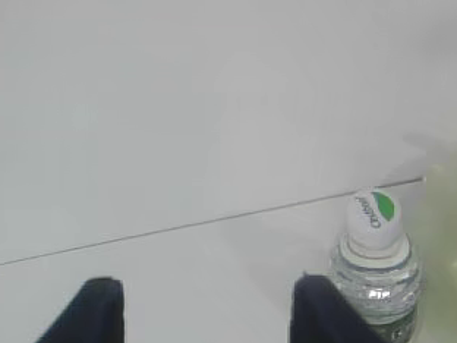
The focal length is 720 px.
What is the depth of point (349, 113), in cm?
68.3
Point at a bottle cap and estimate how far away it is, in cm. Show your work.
Position in the image: (375, 232)
Endpoints: (376, 189), (376, 257)
Apparent size = 257 - 189 = 68 px
Physical size: about 4.1 cm
Distance = focal length * physical size / apparent size = 720 * 4.1 / 68 = 43.4 cm
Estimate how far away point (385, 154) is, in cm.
64.8
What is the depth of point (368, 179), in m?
0.637
